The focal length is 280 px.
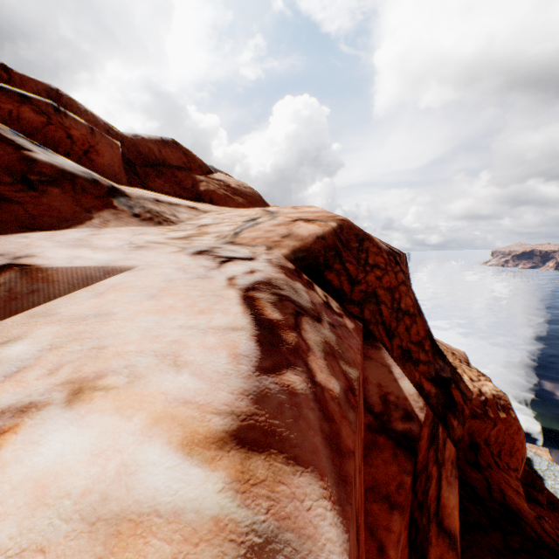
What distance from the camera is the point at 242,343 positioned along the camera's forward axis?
8.79 feet

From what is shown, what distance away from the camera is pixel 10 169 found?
21.2 feet

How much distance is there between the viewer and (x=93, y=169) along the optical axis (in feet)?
37.6

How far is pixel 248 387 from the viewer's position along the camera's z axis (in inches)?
85.5

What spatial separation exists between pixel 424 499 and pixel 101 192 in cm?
958

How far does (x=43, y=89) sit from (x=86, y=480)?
18.1 m

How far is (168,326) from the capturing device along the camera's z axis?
286 cm

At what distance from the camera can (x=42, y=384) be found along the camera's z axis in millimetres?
2184

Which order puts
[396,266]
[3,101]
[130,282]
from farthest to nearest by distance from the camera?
1. [3,101]
2. [396,266]
3. [130,282]

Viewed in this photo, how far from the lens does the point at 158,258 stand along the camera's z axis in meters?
5.08

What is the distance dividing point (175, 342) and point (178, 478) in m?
1.27

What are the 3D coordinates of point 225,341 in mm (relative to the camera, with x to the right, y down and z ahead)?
(-511, 594, 2658)

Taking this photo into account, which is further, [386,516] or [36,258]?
[36,258]

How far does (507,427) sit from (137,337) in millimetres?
14919

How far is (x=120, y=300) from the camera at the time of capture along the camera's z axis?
11.3 feet

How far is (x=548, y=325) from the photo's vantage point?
6950cm

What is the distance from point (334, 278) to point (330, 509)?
15.5 ft

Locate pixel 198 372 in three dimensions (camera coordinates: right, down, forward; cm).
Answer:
(-64, 74, 223)

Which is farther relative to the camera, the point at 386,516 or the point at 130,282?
the point at 130,282

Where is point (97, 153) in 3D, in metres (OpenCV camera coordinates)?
(-7.72, -5.35, 11.84)

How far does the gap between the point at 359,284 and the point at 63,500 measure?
5.64 m

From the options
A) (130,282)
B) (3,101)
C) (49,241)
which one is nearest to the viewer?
(130,282)

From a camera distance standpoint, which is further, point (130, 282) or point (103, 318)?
point (130, 282)
